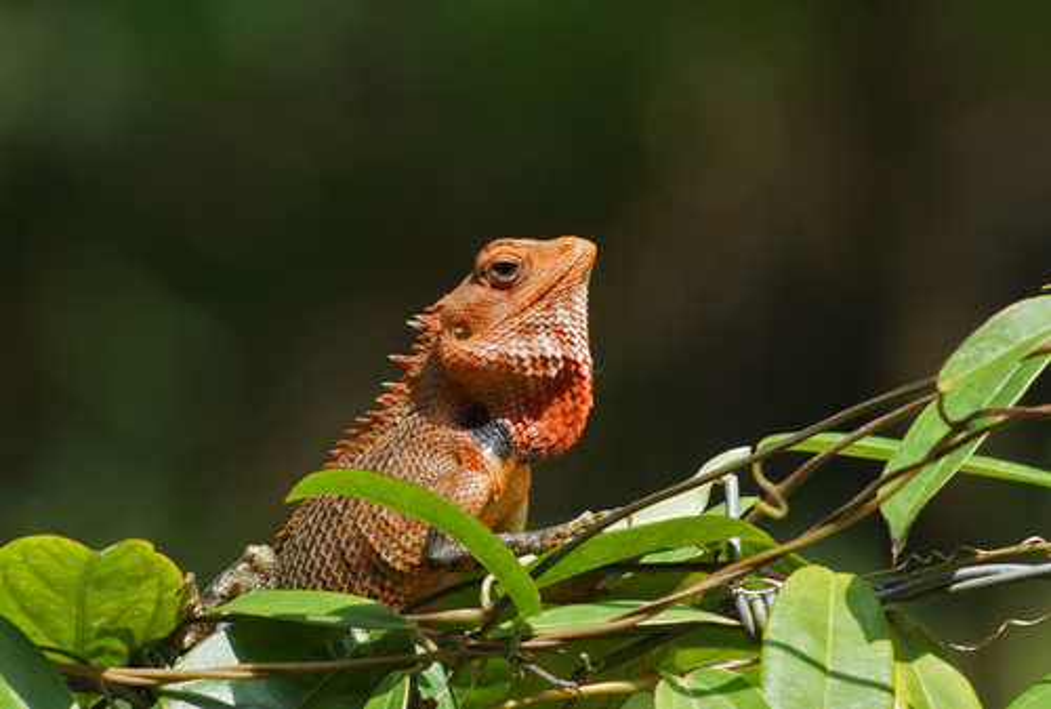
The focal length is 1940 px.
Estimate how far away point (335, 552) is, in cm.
49.4
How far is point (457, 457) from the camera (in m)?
0.501
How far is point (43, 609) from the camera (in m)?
0.383
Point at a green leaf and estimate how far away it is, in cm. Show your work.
Pixel: (431, 516)
Opposite edges: (326, 470), (539, 592)
Size in the image = sqrt((539 - 326)**2 + (592 - 470)**2) = 245 px
Physical size ~ 4.6 cm
Distance = focal length * physical size / size in the image = 1940 * 4.6 / 245 = 36.4 cm
